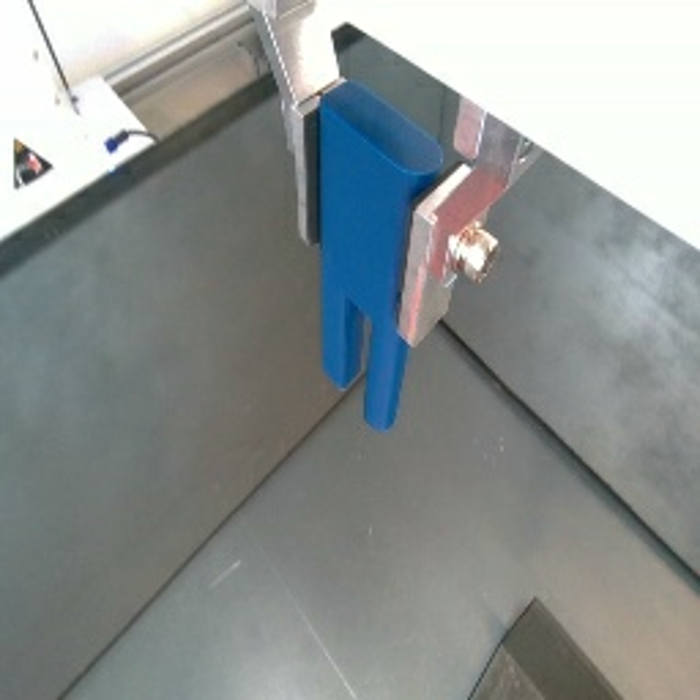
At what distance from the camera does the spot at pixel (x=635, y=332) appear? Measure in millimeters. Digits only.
367
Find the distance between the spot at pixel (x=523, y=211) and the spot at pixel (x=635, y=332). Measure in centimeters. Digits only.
12.7
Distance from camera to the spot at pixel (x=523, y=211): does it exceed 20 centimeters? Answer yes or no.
yes
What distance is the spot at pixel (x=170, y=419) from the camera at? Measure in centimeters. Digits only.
33.7
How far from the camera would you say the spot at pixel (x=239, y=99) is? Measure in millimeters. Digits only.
368
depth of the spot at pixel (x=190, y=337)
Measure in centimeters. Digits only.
34.0
